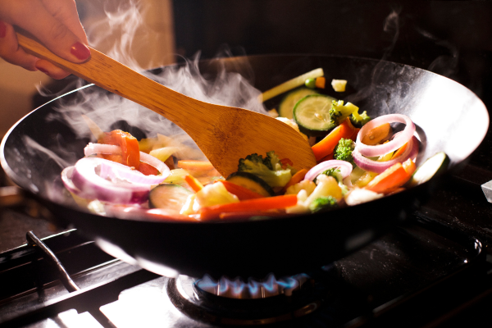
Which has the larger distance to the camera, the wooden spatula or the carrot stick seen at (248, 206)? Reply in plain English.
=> Of the pair the wooden spatula and the carrot stick seen at (248, 206), the one farther out is the wooden spatula.
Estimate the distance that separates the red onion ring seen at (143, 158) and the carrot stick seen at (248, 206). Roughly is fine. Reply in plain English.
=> The real-world distance between the red onion ring seen at (143, 158) and the carrot stick seen at (248, 206) is approximately 12 cm.
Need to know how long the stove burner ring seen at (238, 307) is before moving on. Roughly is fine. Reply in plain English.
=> The estimated length of the stove burner ring seen at (238, 307) is 8 cm.
